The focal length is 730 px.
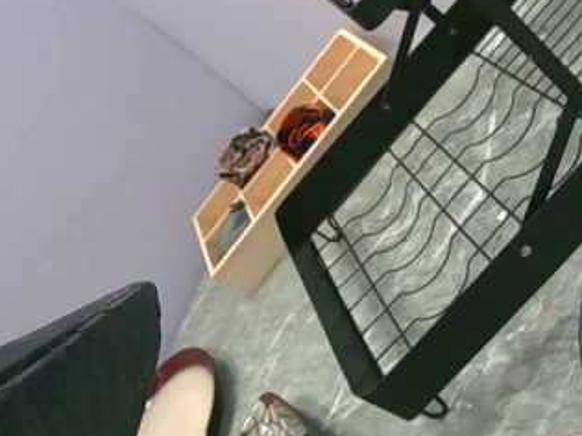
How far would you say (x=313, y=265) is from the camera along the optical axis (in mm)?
675

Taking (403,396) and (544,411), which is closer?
(544,411)

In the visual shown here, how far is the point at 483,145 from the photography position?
0.636 meters

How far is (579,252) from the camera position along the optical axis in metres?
0.490

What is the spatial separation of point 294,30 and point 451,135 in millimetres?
354

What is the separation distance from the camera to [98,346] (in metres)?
0.125

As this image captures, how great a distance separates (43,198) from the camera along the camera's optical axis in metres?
0.937

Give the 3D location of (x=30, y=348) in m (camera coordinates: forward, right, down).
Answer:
(0.110, -0.037, 0.019)

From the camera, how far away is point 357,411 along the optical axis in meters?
0.599

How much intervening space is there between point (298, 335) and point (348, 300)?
0.239 ft

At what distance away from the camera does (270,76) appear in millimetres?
1069

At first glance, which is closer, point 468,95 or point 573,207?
point 573,207

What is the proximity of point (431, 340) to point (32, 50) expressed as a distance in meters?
0.705

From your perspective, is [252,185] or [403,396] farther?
[252,185]

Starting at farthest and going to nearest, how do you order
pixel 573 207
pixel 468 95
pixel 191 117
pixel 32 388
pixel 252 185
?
pixel 191 117 > pixel 252 185 > pixel 468 95 > pixel 573 207 > pixel 32 388

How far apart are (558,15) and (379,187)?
0.787ft

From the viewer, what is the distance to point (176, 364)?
2.842 ft

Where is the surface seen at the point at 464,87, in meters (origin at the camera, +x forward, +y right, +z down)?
(0.706, 0.173, -0.130)

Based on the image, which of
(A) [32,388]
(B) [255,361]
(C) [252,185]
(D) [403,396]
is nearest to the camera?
(A) [32,388]

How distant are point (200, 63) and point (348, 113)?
0.397m

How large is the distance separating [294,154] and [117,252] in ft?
0.979

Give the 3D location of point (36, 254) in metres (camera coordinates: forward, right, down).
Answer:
(0.920, -0.303, 0.043)

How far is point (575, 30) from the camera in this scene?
0.619 metres
